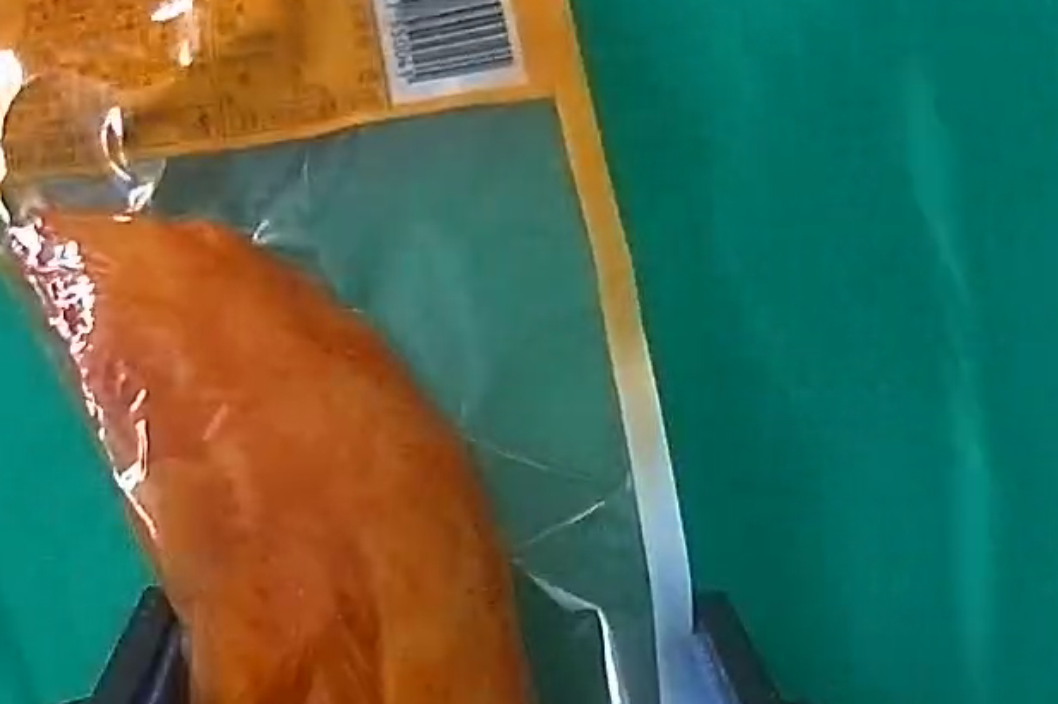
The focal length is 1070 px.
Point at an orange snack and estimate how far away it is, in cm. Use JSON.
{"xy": [311, 510], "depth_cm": 10.9}
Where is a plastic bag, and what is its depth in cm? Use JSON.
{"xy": [349, 76], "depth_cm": 14.0}
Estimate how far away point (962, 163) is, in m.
0.156
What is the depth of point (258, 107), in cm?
13.9
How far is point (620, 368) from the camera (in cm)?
13.1
